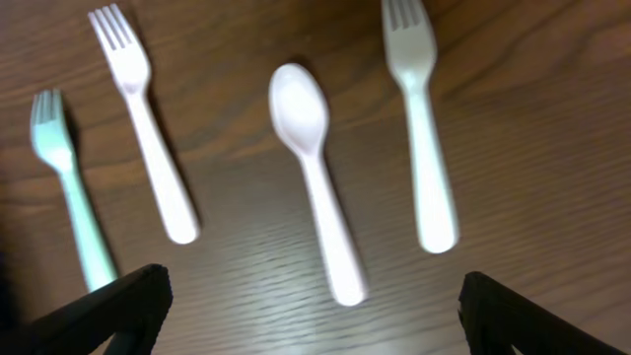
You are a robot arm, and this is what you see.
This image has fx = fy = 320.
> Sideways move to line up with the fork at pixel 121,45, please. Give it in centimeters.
Roughly 12.8 centimeters to the left for the fork at pixel 121,45.
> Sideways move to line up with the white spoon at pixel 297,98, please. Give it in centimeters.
Roughly 1.0 centimeters to the left for the white spoon at pixel 297,98.
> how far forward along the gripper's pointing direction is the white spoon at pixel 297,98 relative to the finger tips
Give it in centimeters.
It's 12.9 centimeters.
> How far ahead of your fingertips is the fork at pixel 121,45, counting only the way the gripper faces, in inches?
6.1 inches or so.
